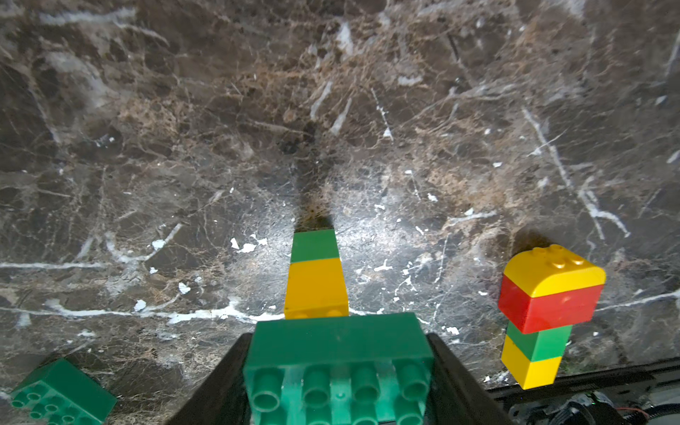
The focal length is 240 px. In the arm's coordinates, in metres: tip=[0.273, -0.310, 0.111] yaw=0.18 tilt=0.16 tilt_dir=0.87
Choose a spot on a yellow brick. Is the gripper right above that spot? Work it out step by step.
Yellow brick: pixel (317, 291)
Going straight down, the gripper lands at: (337, 347)
Error right in the picture ≈ -0.006 m
Error up in the picture ≈ 0.002 m
Picture right, in the arm's axes = (cos(yaw), sin(yaw)) = (cos(0.18), sin(0.18)) = (0.984, 0.179)
Picture up, in the arm's axes = (-sin(yaw), cos(yaw)) = (-0.179, 0.984)
Move = error right · picture right + error up · picture up = -0.006 · (0.984, 0.179) + 0.002 · (-0.179, 0.984) = (-0.006, 0.001) m
Target = tip + move = (0.273, -0.310) + (-0.006, 0.001) = (0.267, -0.309) m
Distance to move = √((-0.006)² + 0.001²) = 0.006 m
Lined up (within 0.02 m)? 0.006 < 0.02, so yes
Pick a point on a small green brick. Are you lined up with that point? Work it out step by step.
Small green brick: pixel (542, 346)
Going straight down, the gripper lands at: (337, 347)
Error right in the picture ≈ 0.197 m
Error up in the picture ≈ -0.102 m
Picture right, in the arm's axes = (cos(yaw), sin(yaw)) = (cos(0.18), sin(0.18)) = (0.984, 0.179)
Picture up, in the arm's axes = (-sin(yaw), cos(yaw)) = (-0.179, 0.984)
Move = error right · picture right + error up · picture up = 0.197 · (0.984, 0.179) + (-0.102) · (-0.179, 0.984) = (0.212, -0.065) m
Target = tip + move = (0.273, -0.310) + (0.212, -0.065) = (0.485, -0.375) m
Distance to move = √(0.212² + (-0.065)²) = 0.222 m
Lined up (within 0.02 m)? 0.222 ≥ 0.02, so no
